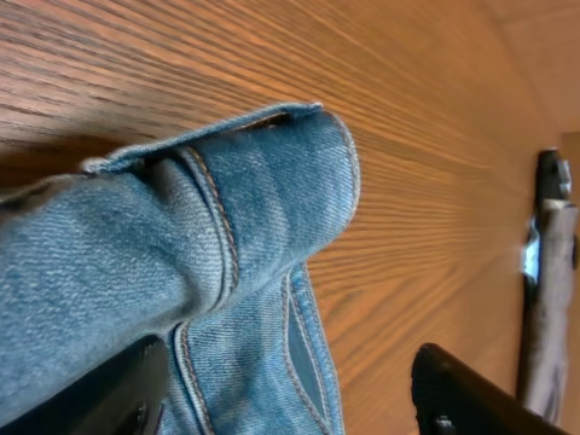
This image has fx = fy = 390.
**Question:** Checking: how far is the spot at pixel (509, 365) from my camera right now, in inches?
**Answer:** 23.8 in

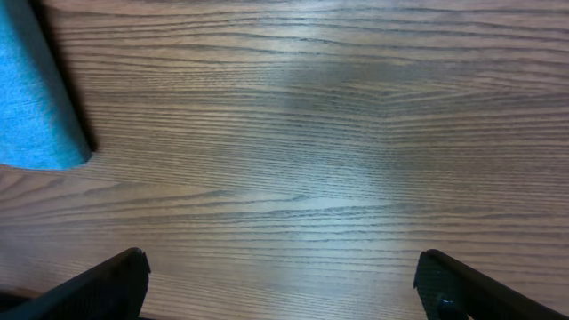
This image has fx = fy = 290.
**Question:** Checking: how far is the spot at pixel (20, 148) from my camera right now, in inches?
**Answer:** 9.6 in

